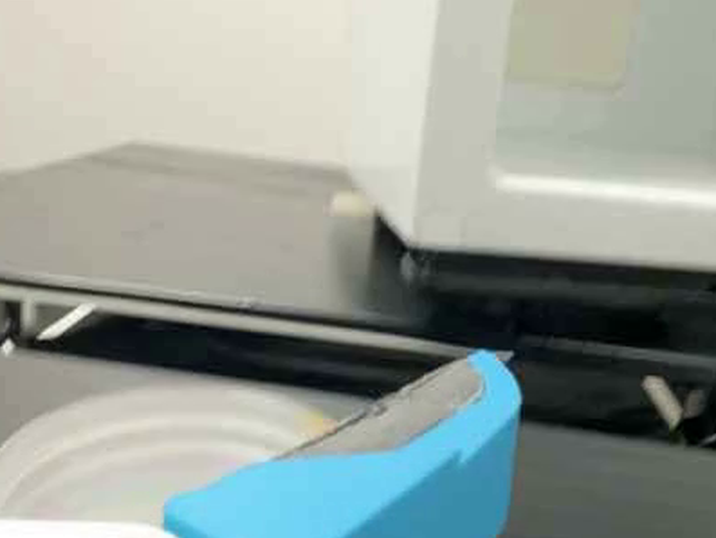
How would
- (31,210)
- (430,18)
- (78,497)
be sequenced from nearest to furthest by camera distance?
(78,497) < (430,18) < (31,210)

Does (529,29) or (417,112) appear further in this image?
(529,29)

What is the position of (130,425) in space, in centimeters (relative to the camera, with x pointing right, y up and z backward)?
(-6.4, -4.4, -23.0)

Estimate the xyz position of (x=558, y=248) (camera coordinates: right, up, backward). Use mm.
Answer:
(92, 10, -373)

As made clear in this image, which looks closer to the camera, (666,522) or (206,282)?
(666,522)

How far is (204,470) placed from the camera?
229 millimetres

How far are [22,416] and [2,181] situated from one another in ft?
1.42

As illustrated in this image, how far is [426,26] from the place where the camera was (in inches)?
14.21

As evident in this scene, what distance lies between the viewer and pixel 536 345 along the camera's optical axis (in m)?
0.38

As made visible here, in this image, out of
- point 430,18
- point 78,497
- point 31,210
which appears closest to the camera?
point 78,497

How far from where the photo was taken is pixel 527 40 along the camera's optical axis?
63.1cm

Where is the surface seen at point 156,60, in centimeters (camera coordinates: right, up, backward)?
(-24.1, 24.9, -98.4)

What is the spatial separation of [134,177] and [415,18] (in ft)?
1.32

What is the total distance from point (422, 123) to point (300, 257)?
17.2 centimetres

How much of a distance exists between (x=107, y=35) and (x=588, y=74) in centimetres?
60.5

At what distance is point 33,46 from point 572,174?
2.517ft

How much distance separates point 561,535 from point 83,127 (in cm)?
93.1

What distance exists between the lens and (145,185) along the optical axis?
26.94 inches

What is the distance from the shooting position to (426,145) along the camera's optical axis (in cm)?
35.8

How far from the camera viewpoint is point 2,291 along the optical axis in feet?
1.34

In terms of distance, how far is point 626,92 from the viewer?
638 millimetres

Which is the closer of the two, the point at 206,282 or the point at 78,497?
the point at 78,497

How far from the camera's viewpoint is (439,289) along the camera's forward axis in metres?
0.38
